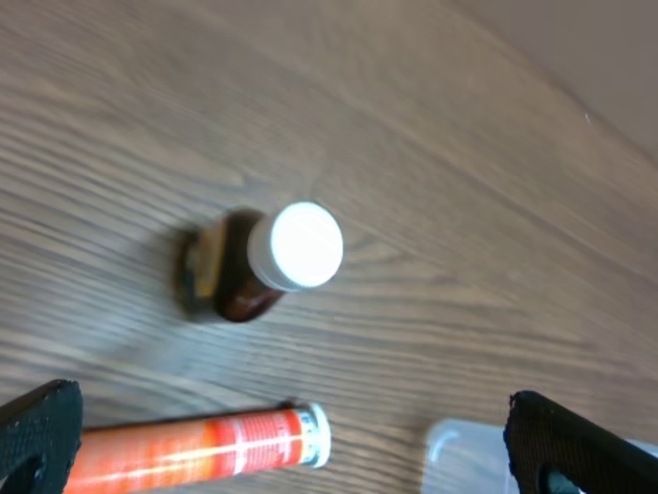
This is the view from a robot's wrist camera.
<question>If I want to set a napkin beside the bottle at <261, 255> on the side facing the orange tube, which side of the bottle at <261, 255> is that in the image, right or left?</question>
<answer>left</answer>
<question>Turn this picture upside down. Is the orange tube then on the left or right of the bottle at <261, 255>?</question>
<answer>right</answer>
